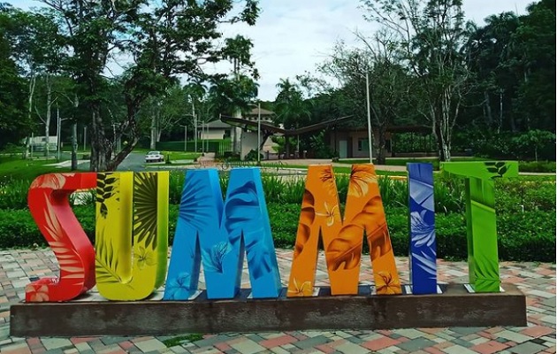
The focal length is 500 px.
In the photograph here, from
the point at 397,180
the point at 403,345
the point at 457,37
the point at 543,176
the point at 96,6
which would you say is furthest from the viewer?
the point at 457,37

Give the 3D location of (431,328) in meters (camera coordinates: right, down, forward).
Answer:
(1.22, 1.21, 3.97)

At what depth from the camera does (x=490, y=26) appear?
46938mm

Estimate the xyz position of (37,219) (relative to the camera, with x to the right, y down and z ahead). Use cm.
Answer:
(-201, 36, 414)

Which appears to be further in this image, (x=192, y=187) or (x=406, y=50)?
(x=406, y=50)

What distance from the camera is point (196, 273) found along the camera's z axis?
4.29 m

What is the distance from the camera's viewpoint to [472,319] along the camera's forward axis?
3.99m

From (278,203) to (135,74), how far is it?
13.0 meters

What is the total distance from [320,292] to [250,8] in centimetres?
2018

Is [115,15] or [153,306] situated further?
[115,15]

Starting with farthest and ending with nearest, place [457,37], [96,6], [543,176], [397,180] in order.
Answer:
[457,37], [96,6], [543,176], [397,180]

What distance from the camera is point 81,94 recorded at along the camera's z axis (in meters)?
21.3

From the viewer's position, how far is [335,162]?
38.7m

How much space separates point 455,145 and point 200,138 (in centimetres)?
4306

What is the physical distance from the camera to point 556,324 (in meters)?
3.92

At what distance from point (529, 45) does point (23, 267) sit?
41.5m

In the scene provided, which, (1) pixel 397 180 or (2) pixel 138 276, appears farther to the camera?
(1) pixel 397 180

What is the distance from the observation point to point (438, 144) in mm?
33656

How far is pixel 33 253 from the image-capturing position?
7980 millimetres

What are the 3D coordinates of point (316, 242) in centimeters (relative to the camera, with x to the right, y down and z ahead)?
(32, 54, 412)

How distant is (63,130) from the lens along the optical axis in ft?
243

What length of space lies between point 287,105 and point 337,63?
54.8 ft

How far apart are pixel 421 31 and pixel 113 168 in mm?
20194
